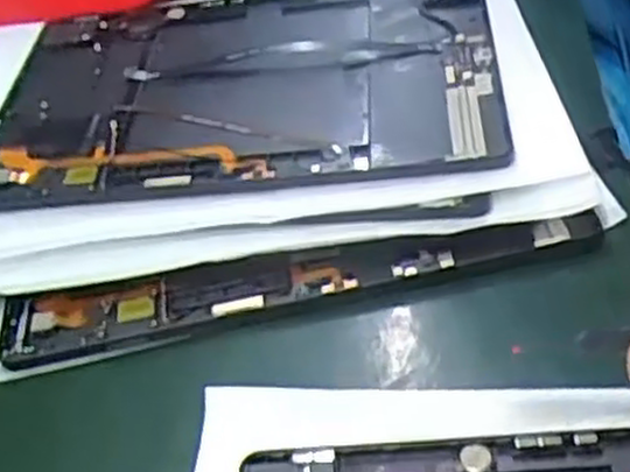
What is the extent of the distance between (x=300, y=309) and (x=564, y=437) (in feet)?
0.353

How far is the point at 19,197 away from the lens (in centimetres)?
37.1

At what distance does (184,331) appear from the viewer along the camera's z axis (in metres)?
0.336

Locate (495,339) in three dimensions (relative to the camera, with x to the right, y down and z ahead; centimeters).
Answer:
(6.4, 3.7, 31.8)

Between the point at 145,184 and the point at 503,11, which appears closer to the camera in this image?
the point at 145,184

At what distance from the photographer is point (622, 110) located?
663mm

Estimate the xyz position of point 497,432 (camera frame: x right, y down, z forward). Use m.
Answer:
(0.057, 0.061, 0.282)

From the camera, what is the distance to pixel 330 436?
28.9 cm

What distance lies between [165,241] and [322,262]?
6.2cm

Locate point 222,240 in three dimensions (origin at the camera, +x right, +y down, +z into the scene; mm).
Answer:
(-36, 2, 348)

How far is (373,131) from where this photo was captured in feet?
1.252

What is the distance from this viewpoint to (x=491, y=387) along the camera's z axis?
296 mm

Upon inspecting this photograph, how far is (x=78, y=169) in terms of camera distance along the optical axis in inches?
15.07

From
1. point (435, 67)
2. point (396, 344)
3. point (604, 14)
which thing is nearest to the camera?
point (396, 344)

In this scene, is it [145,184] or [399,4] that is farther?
[399,4]

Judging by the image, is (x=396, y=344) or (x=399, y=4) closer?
(x=396, y=344)

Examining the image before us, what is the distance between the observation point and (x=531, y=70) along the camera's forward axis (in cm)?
46.0

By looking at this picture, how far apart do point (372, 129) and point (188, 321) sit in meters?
0.115

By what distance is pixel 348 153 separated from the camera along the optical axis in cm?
36.8

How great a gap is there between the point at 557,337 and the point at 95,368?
16.7cm

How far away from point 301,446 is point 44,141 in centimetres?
19.7

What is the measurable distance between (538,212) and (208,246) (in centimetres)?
12.6

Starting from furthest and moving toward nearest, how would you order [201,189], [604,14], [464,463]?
[604,14] > [201,189] > [464,463]
